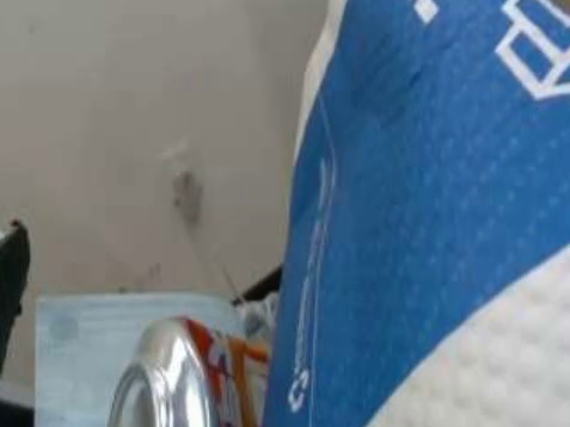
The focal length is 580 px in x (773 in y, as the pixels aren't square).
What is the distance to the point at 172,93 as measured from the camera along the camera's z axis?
1389 millimetres

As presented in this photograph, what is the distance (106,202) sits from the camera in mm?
1316

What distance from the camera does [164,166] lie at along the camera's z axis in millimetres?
1383

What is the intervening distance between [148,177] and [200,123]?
0.166m

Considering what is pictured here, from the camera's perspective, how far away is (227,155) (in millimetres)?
1467

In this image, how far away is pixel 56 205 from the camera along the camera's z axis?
1.258 metres

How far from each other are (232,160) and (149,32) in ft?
1.014

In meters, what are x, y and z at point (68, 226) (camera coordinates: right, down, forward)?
(-0.494, 0.020, 1.271)

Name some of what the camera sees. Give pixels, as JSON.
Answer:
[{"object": "cup", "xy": [507, 301]}]

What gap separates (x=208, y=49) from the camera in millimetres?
1433

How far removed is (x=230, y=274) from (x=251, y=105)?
330 mm

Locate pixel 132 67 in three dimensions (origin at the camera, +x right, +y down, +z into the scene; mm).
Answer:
(-361, -257, 1336)

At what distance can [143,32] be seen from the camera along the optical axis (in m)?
1.348

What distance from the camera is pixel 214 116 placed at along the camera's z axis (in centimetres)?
144.7
